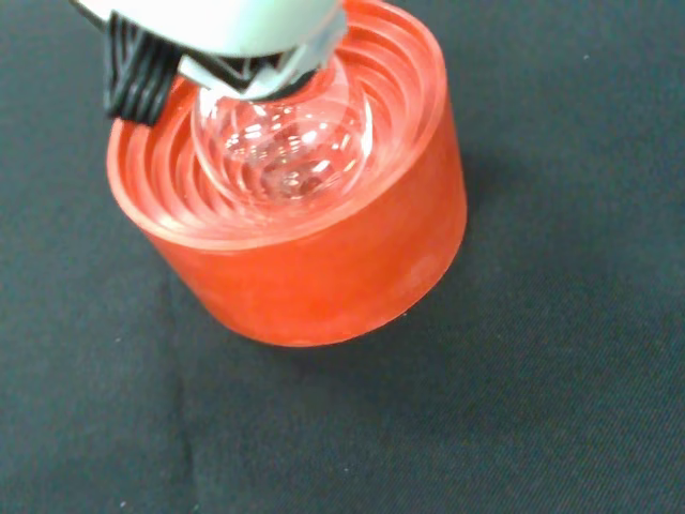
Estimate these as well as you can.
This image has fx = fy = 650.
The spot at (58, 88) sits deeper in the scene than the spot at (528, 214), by 4 in.
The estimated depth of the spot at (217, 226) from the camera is 7 in.
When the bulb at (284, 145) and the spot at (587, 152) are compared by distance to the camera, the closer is the bulb at (284, 145).
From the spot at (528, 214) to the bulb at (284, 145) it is 3 in.
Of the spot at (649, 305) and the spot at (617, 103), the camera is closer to the spot at (649, 305).
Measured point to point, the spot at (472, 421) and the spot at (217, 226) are 3 in apart.
